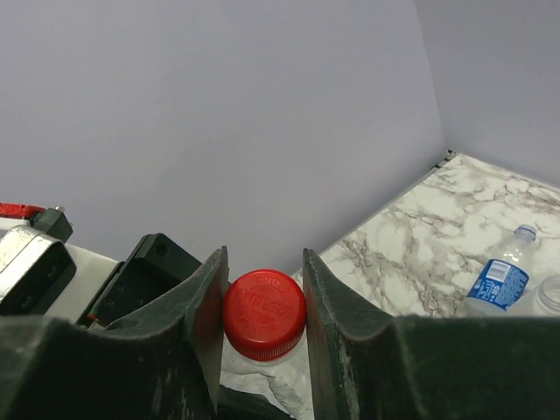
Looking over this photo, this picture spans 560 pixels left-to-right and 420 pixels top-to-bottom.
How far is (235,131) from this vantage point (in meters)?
0.631

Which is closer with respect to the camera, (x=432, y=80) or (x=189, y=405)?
(x=189, y=405)

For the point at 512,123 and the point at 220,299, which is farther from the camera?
the point at 512,123

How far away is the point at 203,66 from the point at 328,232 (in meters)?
0.464

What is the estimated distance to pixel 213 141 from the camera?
2.041ft

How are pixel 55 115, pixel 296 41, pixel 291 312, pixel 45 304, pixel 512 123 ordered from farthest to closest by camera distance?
pixel 512 123 → pixel 296 41 → pixel 55 115 → pixel 45 304 → pixel 291 312

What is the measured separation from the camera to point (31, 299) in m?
0.170

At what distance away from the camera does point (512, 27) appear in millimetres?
538

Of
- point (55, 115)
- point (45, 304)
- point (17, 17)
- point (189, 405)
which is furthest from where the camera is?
point (55, 115)

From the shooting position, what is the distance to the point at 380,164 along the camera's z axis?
0.804 metres

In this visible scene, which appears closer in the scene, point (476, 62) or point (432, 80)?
point (476, 62)

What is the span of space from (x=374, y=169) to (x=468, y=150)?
0.231m

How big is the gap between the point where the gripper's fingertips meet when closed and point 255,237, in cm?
60.7

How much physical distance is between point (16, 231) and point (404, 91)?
750 mm

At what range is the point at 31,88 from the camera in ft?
1.589

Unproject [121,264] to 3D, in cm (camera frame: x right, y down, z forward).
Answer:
(-10.6, 3.4, 22.4)

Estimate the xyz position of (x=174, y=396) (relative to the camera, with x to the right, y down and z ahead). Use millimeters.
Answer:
(-22, 38, 70)

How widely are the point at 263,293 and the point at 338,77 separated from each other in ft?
2.060

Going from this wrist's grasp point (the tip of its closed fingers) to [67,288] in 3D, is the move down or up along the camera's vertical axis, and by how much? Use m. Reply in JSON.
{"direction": "down", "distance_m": 0.025}

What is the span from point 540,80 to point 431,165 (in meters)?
0.338

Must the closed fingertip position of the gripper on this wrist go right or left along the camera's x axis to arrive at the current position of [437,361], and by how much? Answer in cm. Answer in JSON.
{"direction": "right", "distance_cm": 2.0}

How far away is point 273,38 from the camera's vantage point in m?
0.586

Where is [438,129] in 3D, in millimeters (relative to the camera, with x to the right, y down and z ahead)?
(380, -203, 830)

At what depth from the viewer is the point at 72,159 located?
544 millimetres

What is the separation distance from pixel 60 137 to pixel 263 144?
1.107ft

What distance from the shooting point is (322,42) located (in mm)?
623

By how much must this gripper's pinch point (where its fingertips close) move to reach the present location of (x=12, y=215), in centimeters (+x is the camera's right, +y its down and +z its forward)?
(-13.8, -1.8, 3.1)
